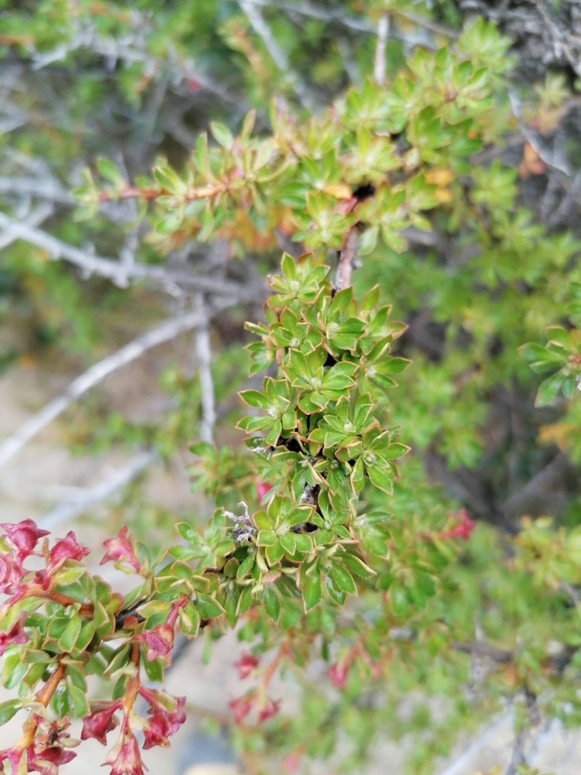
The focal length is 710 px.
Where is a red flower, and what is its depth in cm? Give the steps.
Pixel: (161, 637)
Endpoints: (149, 661), (179, 602)
Span in pixels = √((179 − 149)² + (661 − 602)²) = 66 px
Physical span ≈ 1.7 cm
Distance from the camera = focal length × physical span ÷ span in pixels = 710 × 1.7 ÷ 66 = 18.3 cm
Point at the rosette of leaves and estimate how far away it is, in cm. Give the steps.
Pixel: (331, 576)
Endpoints: (301, 591), (362, 559)
Span in pixels = √((362 − 301)² + (591 − 559)²) = 69 px
Physical span ≈ 1.9 cm
Distance from the camera = focal length × physical span ÷ span in pixels = 710 × 1.9 ÷ 69 = 19.6 cm
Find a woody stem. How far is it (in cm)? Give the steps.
Pixel: (42, 701)
Endpoints: (19, 749), (62, 663)
Span in pixels = √((62 − 19)² + (749 − 663)²) = 96 px
Physical span ≈ 2.4 cm
Distance from the camera = focal length × physical span ÷ span in pixels = 710 × 2.4 ÷ 96 = 17.8 cm
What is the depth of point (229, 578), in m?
0.203
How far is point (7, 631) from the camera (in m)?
0.176
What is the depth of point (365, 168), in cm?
25.4
